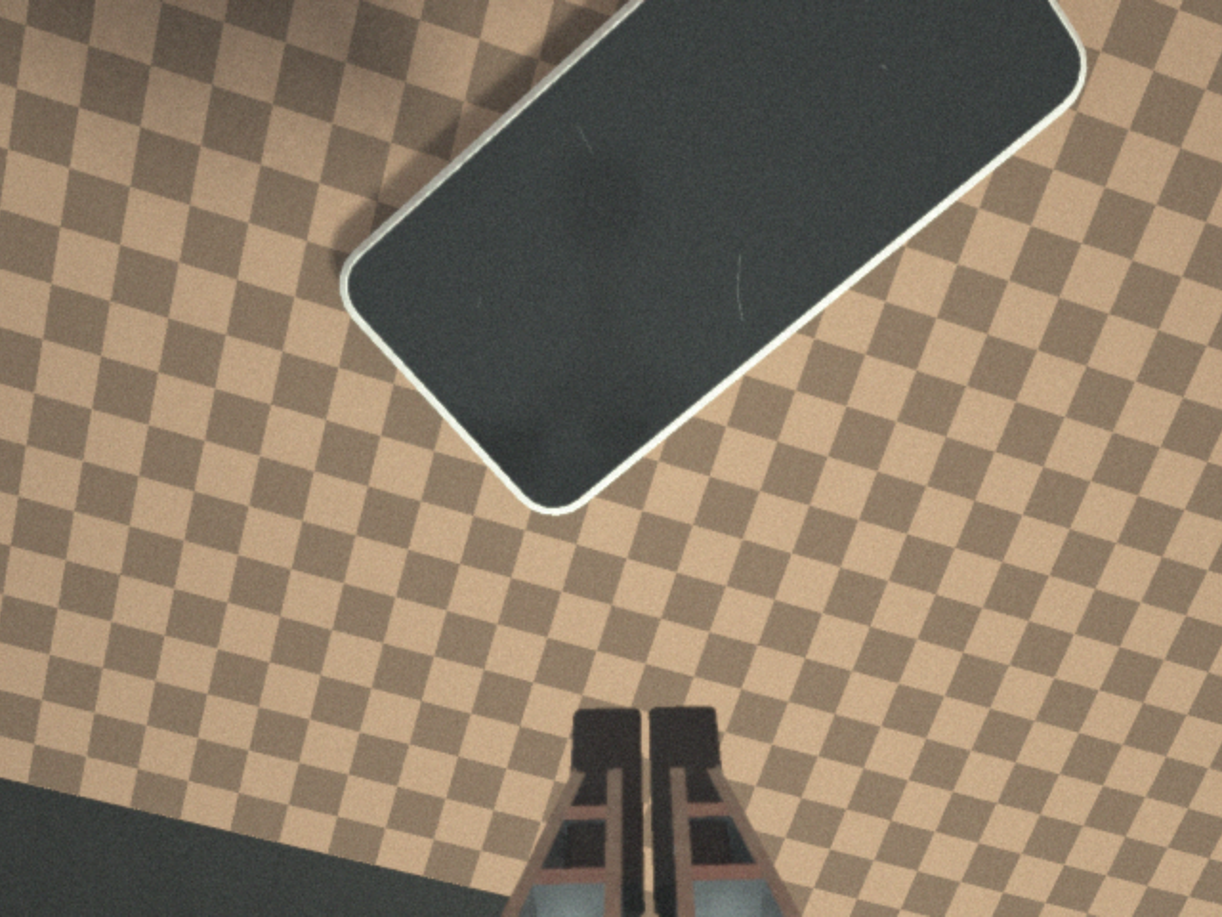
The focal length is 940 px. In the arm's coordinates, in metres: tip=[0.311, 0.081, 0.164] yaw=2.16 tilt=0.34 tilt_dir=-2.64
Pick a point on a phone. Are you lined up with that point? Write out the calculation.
Phone: at (688, 211)
Where the gripper would land: (627, 505)
Error right in the image: about 0.014 m
Error up in the image: about 0.065 m
Image right, in the arm's axes = (cos(yaw), sin(yaw)) = (cos(2.16), sin(2.16)) = (-0.556, 0.831)
Image up, in the arm's axes = (-sin(yaw), cos(yaw)) = (-0.831, -0.556)
Move = error right * image right + error up * image up = 0.014 * (-0.556, 0.831) + 0.065 * (-0.831, -0.556) = (-0.062, -0.025) m
Goal = tip + move = (0.311, 0.081) + (-0.062, -0.025) = (0.249, 0.056) m
Distance to move = sqrt((-0.062)^2 + (-0.025)^2) = 0.067 m
Lined up (within 0.02 m)? 0.067 >= 0.02, so no
